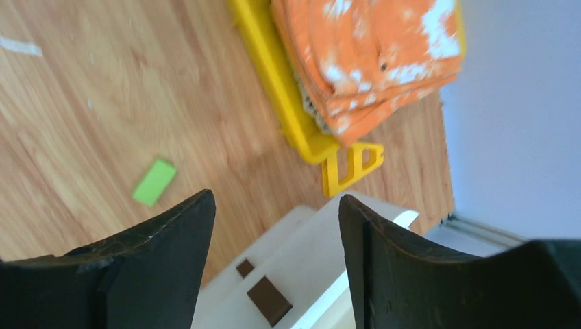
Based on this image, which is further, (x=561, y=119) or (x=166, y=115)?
(x=561, y=119)

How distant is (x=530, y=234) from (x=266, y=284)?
2.045 ft

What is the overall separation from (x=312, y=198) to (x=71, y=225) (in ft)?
1.04

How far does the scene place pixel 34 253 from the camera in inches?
11.89

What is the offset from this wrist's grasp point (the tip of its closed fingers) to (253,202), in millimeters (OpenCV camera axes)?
(-42, 39, 273)

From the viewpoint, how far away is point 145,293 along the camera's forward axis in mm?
79

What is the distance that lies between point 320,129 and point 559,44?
0.36 metres

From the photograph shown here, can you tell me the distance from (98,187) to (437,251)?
1.145ft

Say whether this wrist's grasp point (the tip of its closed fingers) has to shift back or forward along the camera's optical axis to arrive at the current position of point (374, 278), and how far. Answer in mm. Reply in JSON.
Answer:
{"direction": "back", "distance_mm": 61}

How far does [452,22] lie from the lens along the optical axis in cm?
41.5

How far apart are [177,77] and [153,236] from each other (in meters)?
0.30

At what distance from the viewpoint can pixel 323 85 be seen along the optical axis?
1.118 ft

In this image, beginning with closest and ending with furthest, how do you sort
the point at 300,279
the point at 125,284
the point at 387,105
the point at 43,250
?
the point at 125,284
the point at 300,279
the point at 43,250
the point at 387,105

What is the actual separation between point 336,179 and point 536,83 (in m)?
0.35

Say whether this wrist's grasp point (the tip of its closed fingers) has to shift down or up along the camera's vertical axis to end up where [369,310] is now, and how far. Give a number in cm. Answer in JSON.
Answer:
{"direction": "down", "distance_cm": 2.9}

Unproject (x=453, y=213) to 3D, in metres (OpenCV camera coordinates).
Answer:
(0.407, 0.124, 0.717)

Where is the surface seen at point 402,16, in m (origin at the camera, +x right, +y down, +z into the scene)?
(0.151, -0.193, 0.384)

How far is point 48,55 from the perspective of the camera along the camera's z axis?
0.923ft

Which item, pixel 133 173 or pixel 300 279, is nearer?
pixel 300 279

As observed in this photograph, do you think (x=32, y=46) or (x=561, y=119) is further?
(x=561, y=119)

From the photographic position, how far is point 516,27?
1.486 ft

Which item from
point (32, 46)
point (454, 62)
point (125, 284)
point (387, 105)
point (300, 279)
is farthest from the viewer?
point (454, 62)

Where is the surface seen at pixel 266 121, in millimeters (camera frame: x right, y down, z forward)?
(-30, -57, 410)

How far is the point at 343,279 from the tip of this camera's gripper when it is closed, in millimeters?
106

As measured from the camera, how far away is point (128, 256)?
7.1 centimetres

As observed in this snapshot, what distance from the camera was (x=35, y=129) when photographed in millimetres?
285

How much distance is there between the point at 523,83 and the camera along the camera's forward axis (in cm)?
47.9
